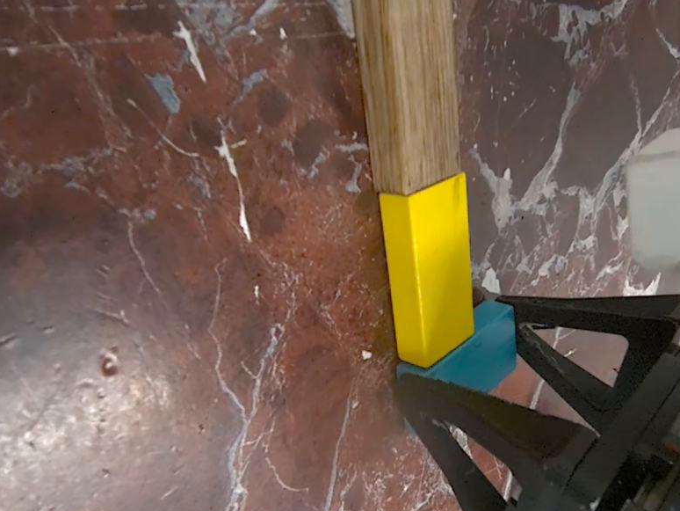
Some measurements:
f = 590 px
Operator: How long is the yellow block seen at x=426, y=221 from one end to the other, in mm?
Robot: 58mm, roughly.
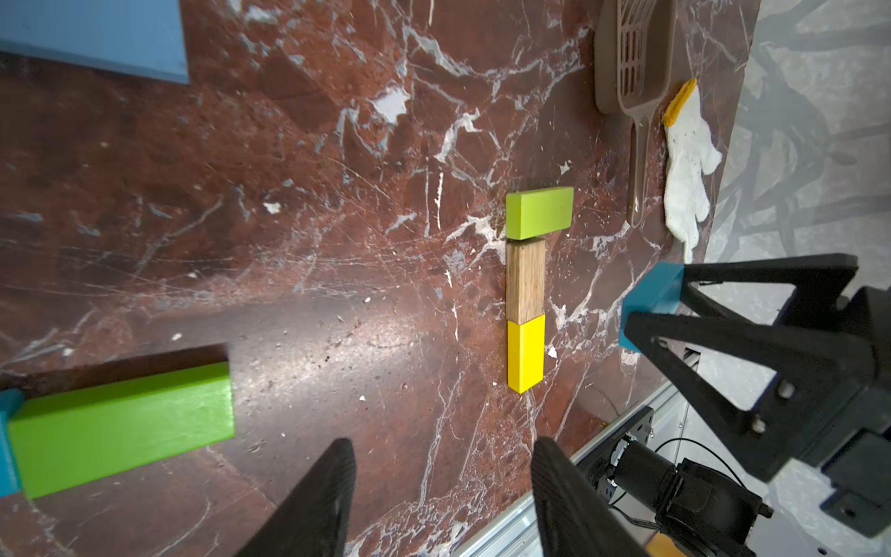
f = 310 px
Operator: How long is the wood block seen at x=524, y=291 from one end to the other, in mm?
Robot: 61mm, roughly.
